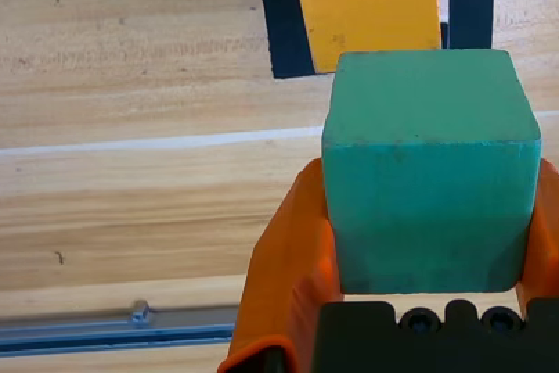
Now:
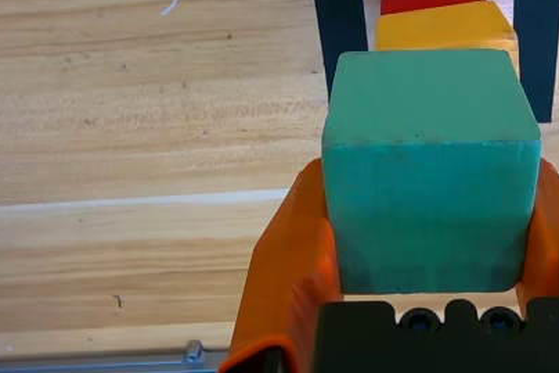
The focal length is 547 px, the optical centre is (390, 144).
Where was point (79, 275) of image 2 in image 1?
[18, 229]
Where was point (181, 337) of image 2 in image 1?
[126, 297]
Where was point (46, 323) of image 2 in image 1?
out of view
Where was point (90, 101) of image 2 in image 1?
[24, 39]
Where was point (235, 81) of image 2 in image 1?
[173, 17]
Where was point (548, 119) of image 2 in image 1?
hidden
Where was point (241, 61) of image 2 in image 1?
out of view
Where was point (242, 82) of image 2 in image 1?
[180, 18]
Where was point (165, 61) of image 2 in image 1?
out of view
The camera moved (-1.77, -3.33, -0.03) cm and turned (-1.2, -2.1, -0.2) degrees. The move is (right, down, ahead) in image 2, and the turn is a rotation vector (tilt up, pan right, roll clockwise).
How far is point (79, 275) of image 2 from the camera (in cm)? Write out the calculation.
Match in image 1: (18, 229)
Lens distortion: small
With the camera's turn undone = (18, 229) rotated by (1.2, 2.1, 0.2) degrees = (47, 214)
Disparity in y = 214 - 275 = -61 px
Pixels from centre = 214 - 144 = 70 px
Depth = (focal length * move down - pixels from centre * move ahead) / disparity = (547 * (-3.33) - 70 * (-0.03)) / (-61) = (-1821.51 - (-2.1)) / (-61) = -1819.41 / (-61) = 29.8 cm
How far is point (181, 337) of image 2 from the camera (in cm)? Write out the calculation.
Match in image 1: (126, 297)
Lens distortion: small
With the camera's turn undone = (126, 297) rotated by (1.2, 2.1, 0.2) degrees = (151, 281)
Disparity in y = 281 - 337 = -56 px
Pixels from centre = 281 - 144 = 137 px
Depth = (focal length * move down - pixels from centre * move ahead) / disparity = (547 * (-3.33) - 137 * (-0.03)) / (-56) = (-1821.51 - (-4.11)) / (-56) = -1817.4 / (-56) = 32.5 cm
